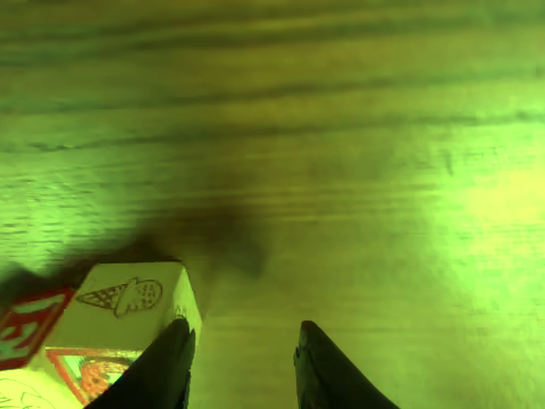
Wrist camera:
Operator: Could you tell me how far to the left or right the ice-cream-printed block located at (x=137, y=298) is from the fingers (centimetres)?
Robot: left by 2.9
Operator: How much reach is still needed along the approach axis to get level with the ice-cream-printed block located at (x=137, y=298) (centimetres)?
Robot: 1.0
